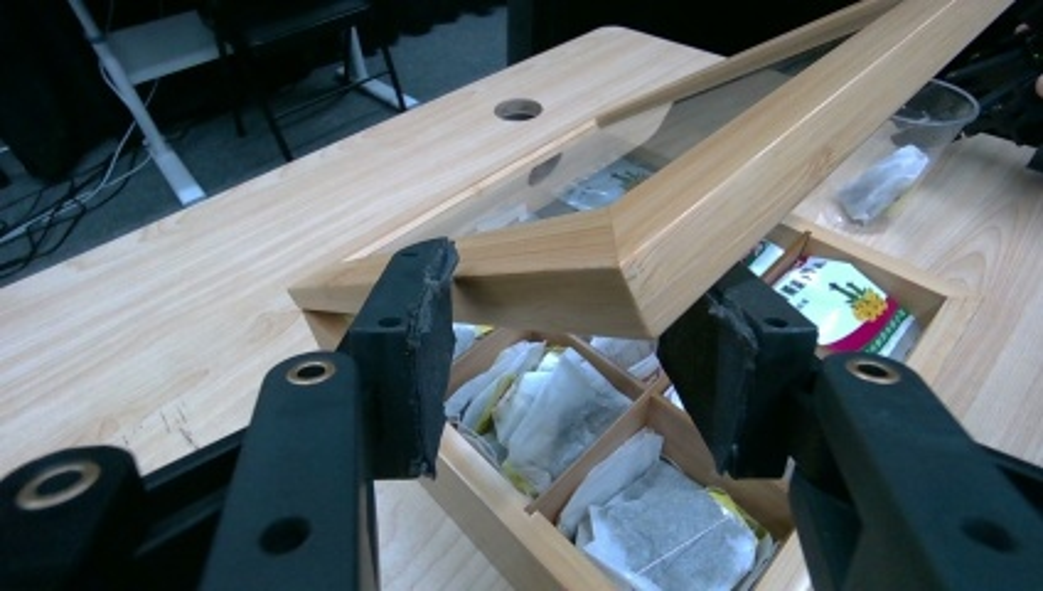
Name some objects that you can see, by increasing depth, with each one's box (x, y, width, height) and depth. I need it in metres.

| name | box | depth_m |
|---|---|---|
| tea bag | [576, 460, 182, 131] | 0.192 |
| tea bag | [558, 428, 106, 111] | 0.213 |
| tea bag | [458, 426, 49, 42] | 0.220 |
| tea bag | [502, 350, 128, 145] | 0.224 |
| tea bag | [445, 340, 101, 91] | 0.226 |
| tea bag | [492, 364, 61, 79] | 0.228 |
| tea bag | [590, 335, 69, 47] | 0.243 |
| tea bag | [453, 323, 24, 37] | 0.255 |

